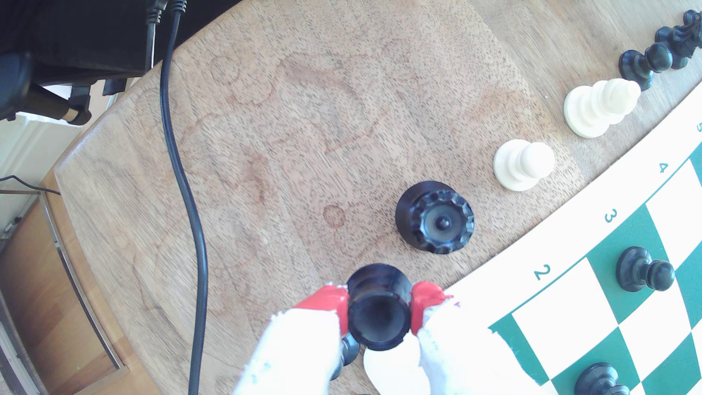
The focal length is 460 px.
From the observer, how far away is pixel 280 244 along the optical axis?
0.164m

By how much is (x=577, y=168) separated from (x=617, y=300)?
0.188 ft

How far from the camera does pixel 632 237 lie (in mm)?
154

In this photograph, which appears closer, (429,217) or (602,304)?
(429,217)

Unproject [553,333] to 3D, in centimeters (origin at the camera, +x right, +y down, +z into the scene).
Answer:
(7.2, 4.9, 15.6)

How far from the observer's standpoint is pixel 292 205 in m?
0.164

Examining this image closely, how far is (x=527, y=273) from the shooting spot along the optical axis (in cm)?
15.7

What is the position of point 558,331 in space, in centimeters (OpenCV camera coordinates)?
(7.4, 4.9, 15.6)

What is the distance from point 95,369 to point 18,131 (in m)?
0.639

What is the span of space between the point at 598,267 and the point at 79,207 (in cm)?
23.0

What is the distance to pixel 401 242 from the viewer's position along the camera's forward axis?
0.161 m

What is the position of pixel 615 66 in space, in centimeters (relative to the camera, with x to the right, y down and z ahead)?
(10.4, -6.0, 15.5)

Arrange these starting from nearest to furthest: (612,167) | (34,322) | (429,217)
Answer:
(429,217) < (612,167) < (34,322)

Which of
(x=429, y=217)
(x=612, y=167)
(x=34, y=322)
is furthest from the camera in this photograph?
(x=34, y=322)

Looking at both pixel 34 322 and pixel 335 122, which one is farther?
pixel 34 322

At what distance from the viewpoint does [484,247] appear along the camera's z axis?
159mm

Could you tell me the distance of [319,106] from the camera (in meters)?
0.163

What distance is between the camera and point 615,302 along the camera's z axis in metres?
0.154

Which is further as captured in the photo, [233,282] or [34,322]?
[34,322]

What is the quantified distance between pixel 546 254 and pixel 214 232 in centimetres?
12.7

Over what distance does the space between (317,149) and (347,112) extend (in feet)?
0.057

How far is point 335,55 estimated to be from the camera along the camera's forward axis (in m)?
0.163

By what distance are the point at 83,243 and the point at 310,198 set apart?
0.117m
